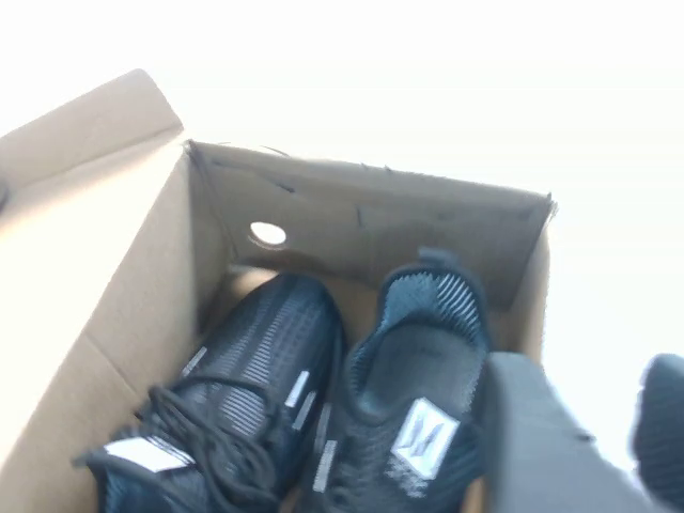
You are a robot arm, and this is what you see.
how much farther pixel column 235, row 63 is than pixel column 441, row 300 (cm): 26.1
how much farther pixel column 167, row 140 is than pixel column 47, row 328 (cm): 5.7
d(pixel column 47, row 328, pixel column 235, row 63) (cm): 35.6
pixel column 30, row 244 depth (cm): 41.2
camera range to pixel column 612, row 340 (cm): 43.1
